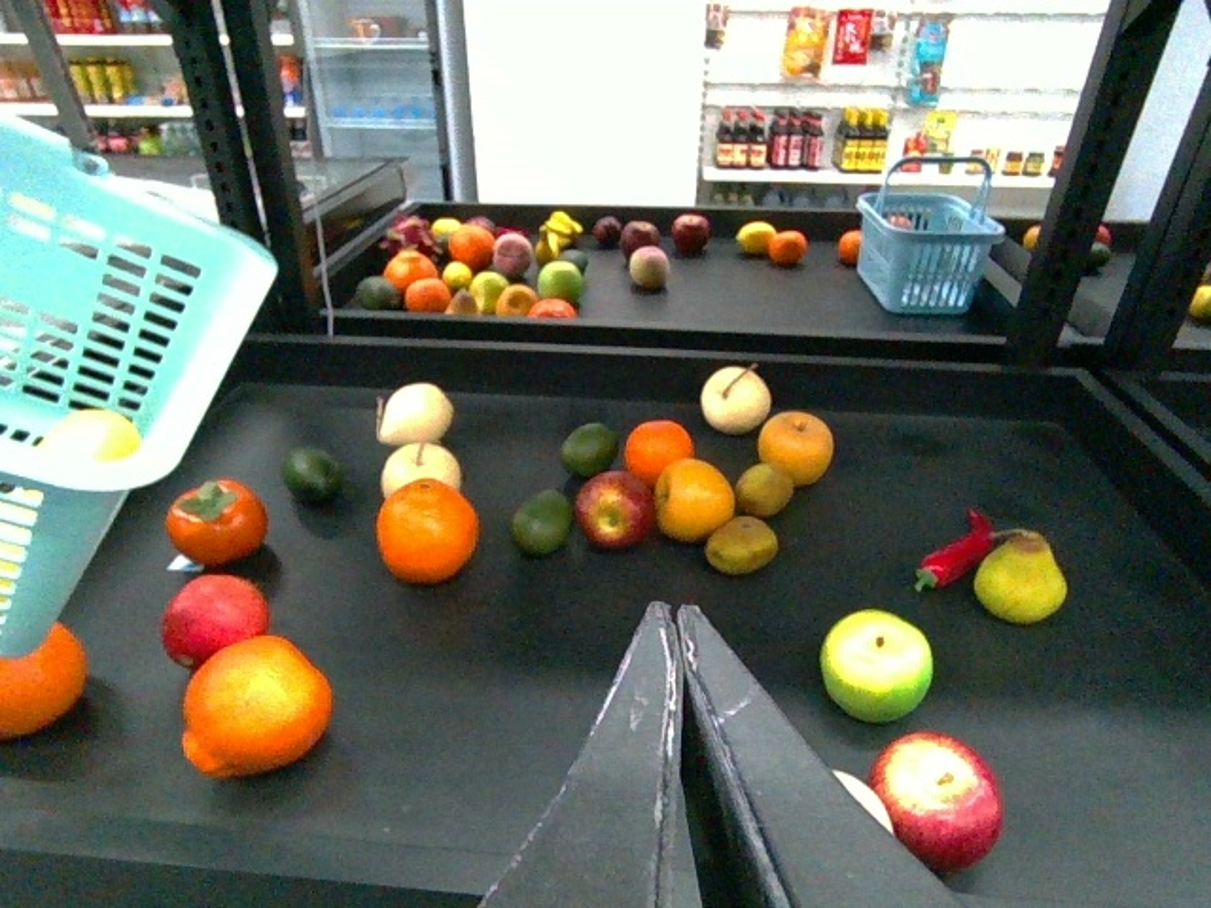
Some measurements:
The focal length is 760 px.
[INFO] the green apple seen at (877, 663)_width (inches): 3
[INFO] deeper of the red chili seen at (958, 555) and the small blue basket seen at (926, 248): small blue basket
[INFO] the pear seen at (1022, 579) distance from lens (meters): 0.66
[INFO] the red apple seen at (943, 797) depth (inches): 18
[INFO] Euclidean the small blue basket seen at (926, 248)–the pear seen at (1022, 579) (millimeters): 898
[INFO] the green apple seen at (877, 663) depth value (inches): 22
